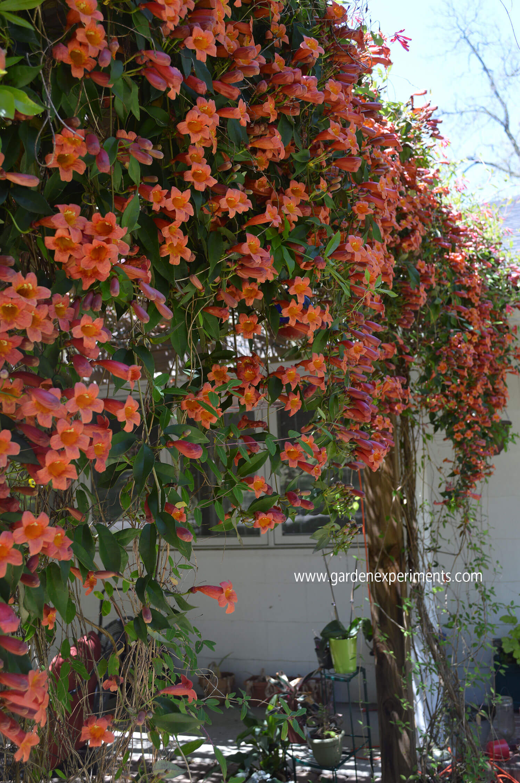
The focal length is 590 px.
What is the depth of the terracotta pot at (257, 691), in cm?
471.5
